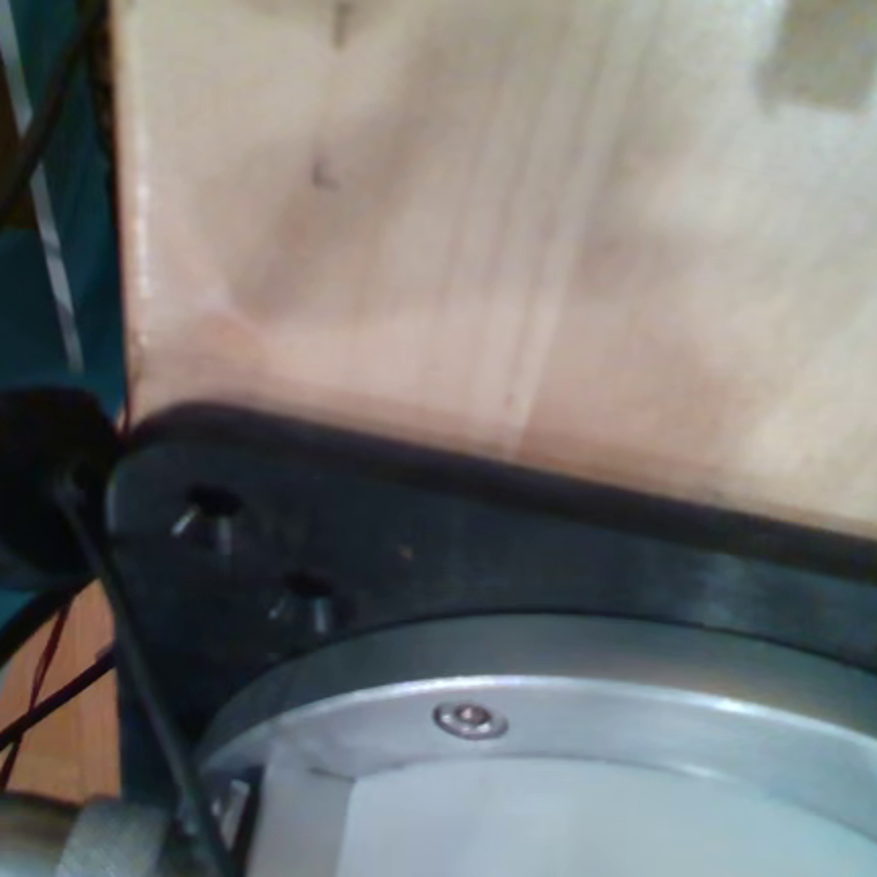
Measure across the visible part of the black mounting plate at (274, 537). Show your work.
Actual span ≈ 7.5 cm
Opposite edges: (126, 579), (753, 516)
Span in pixels = √((753 − 126)² + (579 − 516)²) = 630 px
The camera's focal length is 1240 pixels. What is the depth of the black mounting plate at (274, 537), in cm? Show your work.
Depth = focal length × actual span ÷ span in pixels = 1240 × 7.5 ÷ 630 = 14.8 cm
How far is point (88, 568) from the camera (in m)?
0.15
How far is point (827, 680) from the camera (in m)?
0.14
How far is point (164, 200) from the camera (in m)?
0.12
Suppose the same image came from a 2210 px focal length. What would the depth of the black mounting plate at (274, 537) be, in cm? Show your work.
Depth = focal length × actual span ÷ span in pixels = 2210 × 7.5 ÷ 630 = 26.3 cm
